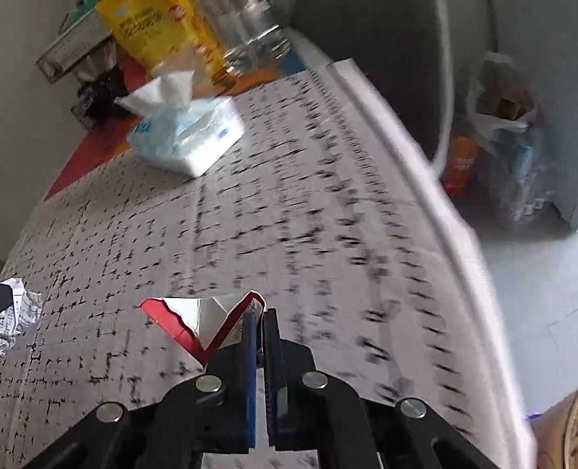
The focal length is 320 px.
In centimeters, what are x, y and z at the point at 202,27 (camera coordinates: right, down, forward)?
(-16.5, -42.7, 54.0)

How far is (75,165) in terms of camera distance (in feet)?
2.00

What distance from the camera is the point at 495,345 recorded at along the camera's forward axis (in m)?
0.15

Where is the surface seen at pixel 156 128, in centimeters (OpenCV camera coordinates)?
(-15.8, -13.0, 35.0)

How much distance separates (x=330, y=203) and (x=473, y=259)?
118 millimetres

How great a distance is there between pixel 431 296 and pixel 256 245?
13.6 centimetres

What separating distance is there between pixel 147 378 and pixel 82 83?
3.298 ft

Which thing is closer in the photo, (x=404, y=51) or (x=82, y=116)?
(x=404, y=51)

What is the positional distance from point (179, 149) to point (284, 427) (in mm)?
314

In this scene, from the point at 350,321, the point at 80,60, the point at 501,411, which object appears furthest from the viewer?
the point at 80,60

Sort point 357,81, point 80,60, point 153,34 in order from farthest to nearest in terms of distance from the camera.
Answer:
1. point 80,60
2. point 153,34
3. point 357,81

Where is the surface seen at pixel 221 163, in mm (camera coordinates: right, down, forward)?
(-74, -80, 348)

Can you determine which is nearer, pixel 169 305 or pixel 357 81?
pixel 169 305

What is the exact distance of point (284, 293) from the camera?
0.699 ft

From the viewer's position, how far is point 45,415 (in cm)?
19.8

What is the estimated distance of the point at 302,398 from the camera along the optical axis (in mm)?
74

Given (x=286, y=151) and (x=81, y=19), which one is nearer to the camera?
(x=286, y=151)

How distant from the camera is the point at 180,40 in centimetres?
53.0

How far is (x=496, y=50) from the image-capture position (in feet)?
2.77

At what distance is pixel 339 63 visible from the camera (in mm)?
434

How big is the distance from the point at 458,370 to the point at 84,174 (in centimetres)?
65.8

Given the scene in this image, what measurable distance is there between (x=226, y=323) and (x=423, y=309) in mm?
115

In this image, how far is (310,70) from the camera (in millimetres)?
445
